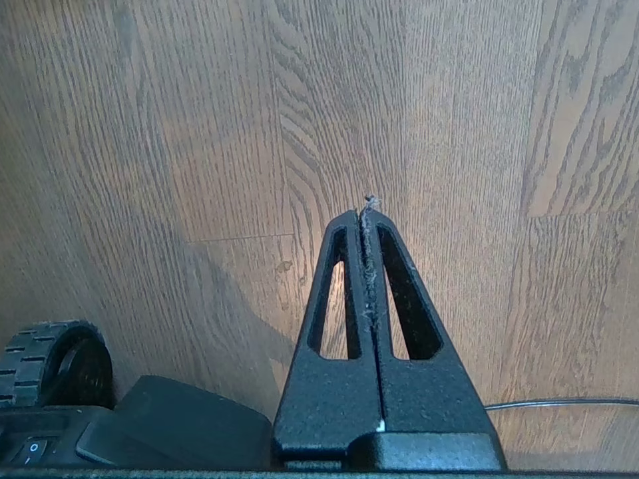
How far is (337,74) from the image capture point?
0.414 metres

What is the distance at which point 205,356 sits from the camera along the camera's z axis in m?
0.554

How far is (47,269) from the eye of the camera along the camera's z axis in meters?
0.509

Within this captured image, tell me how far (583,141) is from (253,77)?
337 mm

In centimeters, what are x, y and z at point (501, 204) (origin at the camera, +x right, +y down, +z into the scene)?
(19.5, -3.7, 45.9)

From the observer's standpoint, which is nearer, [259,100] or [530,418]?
[259,100]

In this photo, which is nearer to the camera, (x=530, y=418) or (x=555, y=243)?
(x=555, y=243)

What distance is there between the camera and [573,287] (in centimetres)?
49.6

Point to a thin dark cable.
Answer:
[616, 401]

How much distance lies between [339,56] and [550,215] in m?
0.281

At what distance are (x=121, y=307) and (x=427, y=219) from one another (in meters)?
0.381

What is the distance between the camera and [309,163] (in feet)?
1.475

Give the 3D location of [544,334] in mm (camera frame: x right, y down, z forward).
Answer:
(276, 117, 522)

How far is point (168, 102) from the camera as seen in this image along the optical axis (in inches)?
16.92

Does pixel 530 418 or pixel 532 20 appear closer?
pixel 532 20

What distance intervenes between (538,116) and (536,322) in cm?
24.5

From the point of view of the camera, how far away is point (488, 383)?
0.553m

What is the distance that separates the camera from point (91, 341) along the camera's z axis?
0.507 m
